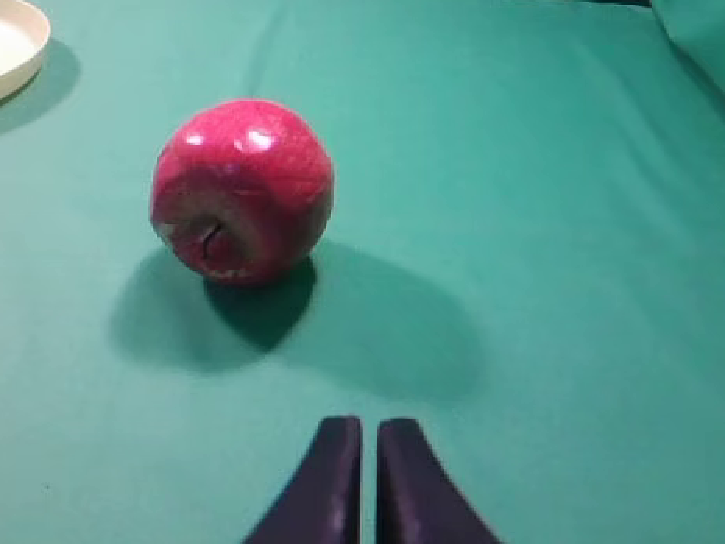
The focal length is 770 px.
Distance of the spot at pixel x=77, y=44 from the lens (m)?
0.535
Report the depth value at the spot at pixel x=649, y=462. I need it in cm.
28.8
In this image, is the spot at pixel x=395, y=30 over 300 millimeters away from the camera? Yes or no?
yes
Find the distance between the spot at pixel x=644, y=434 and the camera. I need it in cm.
29.9
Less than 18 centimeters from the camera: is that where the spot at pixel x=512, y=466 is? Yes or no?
no
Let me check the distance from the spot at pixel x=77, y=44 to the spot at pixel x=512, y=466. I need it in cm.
42.4
